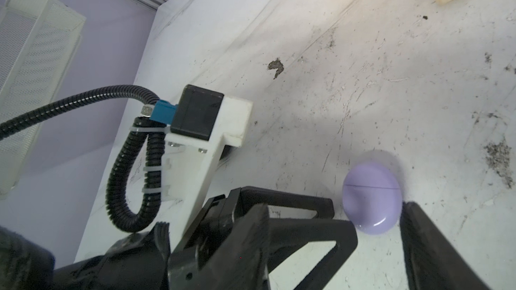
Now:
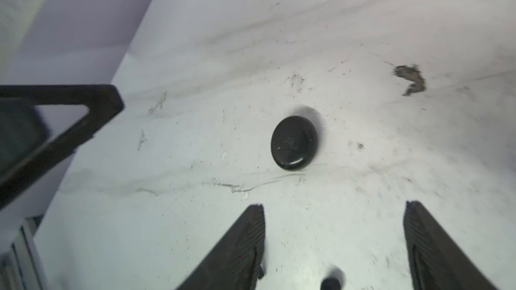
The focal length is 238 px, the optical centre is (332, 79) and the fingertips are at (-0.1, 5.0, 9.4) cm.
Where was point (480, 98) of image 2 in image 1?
[308, 59]
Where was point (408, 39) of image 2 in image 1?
[272, 45]
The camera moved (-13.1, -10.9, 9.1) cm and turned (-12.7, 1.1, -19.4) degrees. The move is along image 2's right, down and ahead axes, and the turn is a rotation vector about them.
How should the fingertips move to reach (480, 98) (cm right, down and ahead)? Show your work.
In image 1: (308, 59)
Lens distortion: small
Without the rotation = (308, 59) rotated by (12.7, -1.1, 19.4) degrees = (320, -3)
Shift in x = 320 - 480 = -160 px
Pixels from centre = 320 - 332 = -12 px
Depth = (focal length · move right - pixels from centre · move ahead) / shift = (238 · (-13.1) - (-12) · 9.1) / (-160) = (-3117.8 - (-109.2)) / (-160) = -3008.6 / (-160) = 18.8 cm
Right of the camera = (x - centre x) · depth / focal length = (480 - 332) · 18.8 / 238 = 11.7 cm
Down from the camera = (y - centre y) · depth / focal length = (98 - 79) · 18.8 / 238 = 1.5 cm
Offset = (right, down, depth) - fingertips = (11.7, 1.5, 18.8) - (-0.1, 5.0, 9.4) = (11.8, -3.5, 9.4) cm
Between the fingers? no
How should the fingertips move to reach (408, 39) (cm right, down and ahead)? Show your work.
In image 1: (272, 45)
Lens distortion: small
Without the rotation = (272, 45) rotated by (12.7, -1.1, 19.4) degrees = (288, -32)
Shift in x = 288 - 408 = -120 px
Pixels from centre = 288 - 332 = -44 px
Depth = (focal length · move right - pixels from centre · move ahead) / shift = (238 · (-13.1) - (-44) · 9.1) / (-120) = (-3117.8 - (-400.4)) / (-120) = -2717.4 / (-120) = 22.6 cm
Right of the camera ≈ 7.3 cm
Down from the camera ≈ -3.6 cm
Offset = (right, down, depth) - fingertips = (7.3, -3.6, 22.6) - (-0.1, 5.0, 9.4) = (7.4, -8.6, 13.2) cm
Between the fingers? no
